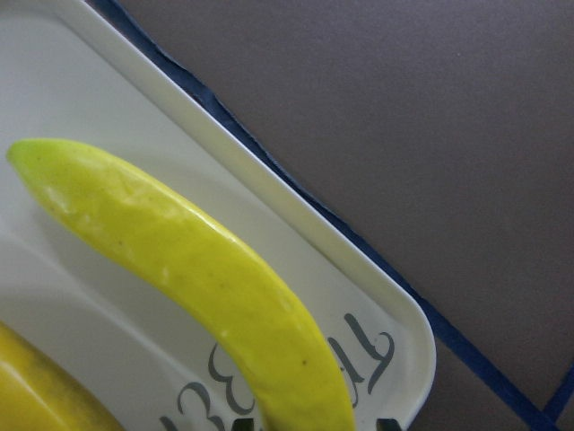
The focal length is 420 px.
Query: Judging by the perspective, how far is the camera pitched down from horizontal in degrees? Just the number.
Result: 74
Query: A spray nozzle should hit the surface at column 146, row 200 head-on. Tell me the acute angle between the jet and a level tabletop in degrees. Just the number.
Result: 70
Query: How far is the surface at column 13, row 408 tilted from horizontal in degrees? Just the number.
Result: 3
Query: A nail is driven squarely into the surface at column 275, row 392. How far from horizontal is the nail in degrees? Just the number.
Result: 54
